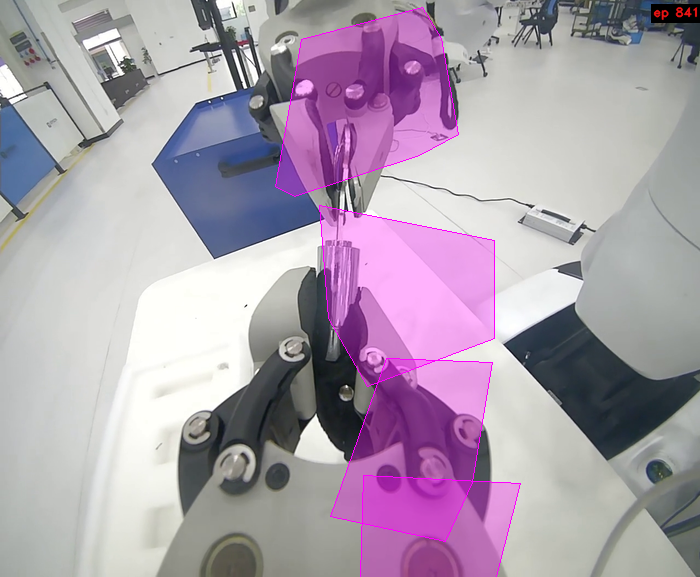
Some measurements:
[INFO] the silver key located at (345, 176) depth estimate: 0.4 ft.
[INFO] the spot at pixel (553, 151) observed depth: 6.2 ft.
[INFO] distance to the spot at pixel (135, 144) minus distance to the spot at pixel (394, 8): 12.2 ft.
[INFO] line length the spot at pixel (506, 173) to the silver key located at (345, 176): 7.2 ft.
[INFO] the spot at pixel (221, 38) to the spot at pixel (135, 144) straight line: 9.3 ft.
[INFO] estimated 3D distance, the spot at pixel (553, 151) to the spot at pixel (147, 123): 19.9 ft.
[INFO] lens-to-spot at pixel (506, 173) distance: 5.9 ft.
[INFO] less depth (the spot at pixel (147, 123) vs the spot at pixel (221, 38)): The spot at pixel (221, 38).
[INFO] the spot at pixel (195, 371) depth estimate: 1.3 ft.
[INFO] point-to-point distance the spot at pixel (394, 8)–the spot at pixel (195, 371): 1.5 ft.
